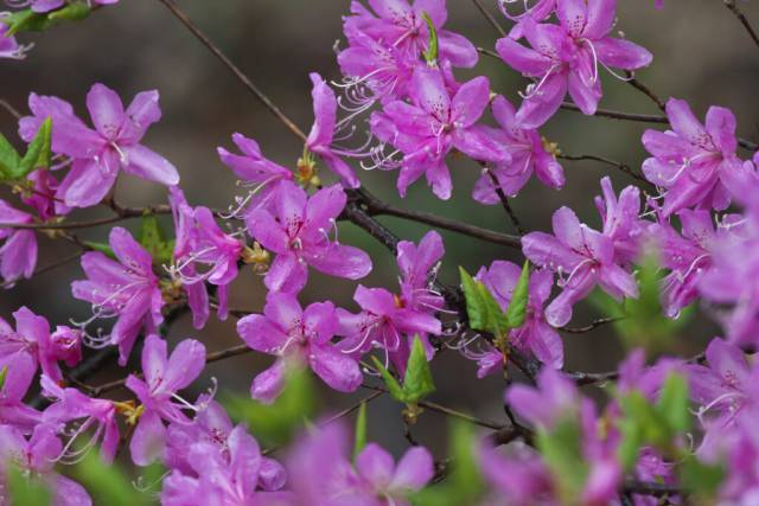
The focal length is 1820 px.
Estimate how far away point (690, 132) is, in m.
0.511
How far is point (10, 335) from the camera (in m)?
0.523
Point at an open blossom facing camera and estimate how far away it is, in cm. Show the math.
Location: (100, 142)
Endpoints: (19, 122), (176, 170)
Size in pixels = √((176 − 19)² + (170 − 122)²) = 164 px
Physical size ≈ 4.8 cm
Distance = focal length × physical size / size in pixels = 1820 × 4.8 / 164 = 53.3 cm
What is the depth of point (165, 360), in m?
0.502
